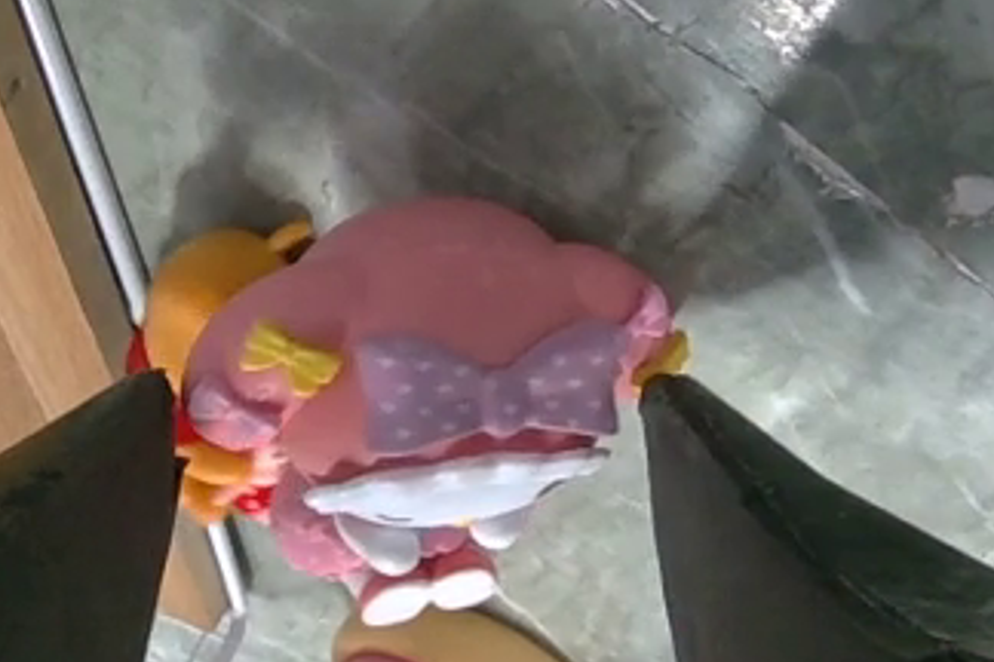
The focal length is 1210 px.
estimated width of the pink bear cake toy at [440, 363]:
4 cm
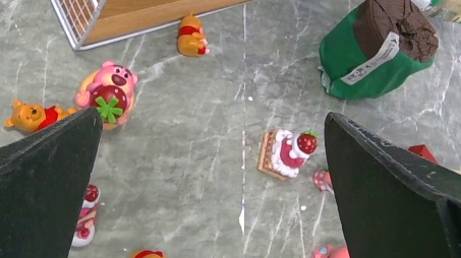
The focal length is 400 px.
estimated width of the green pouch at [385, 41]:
12 cm
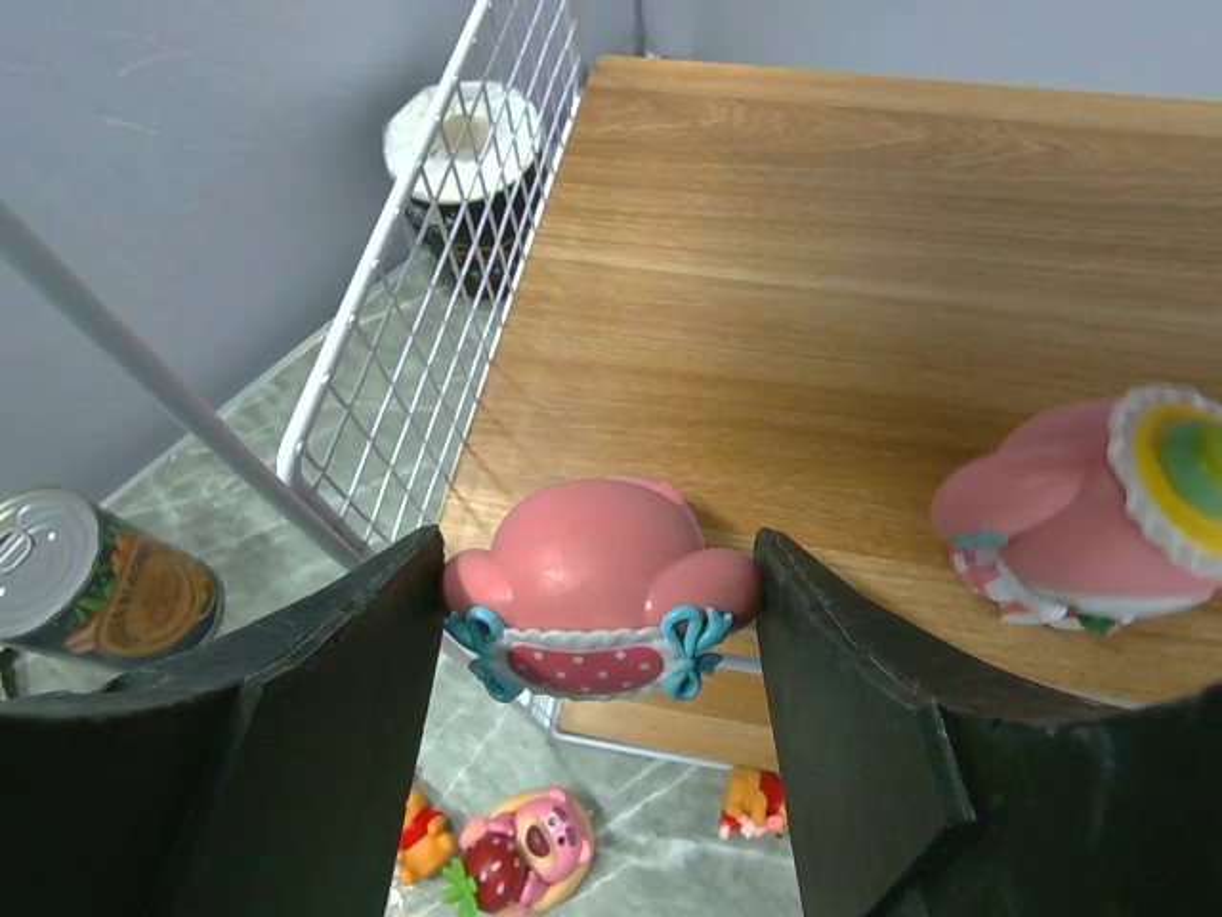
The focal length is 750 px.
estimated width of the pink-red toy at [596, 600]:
4 cm
